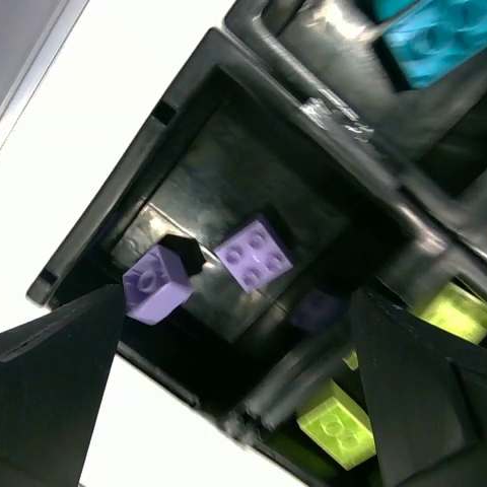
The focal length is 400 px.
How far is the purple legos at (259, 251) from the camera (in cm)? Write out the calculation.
True span ~ 3.2 cm
Edge pixels: (230, 273), (276, 240)
Span in the image = sqrt((276 - 230)**2 + (273 - 240)**2) = 57 px
Depth = focal length * true span / span in the image = 400 * 3.2 / 57 = 22.5 cm
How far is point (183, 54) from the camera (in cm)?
21.4
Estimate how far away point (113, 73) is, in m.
0.219
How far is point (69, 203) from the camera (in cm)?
24.6
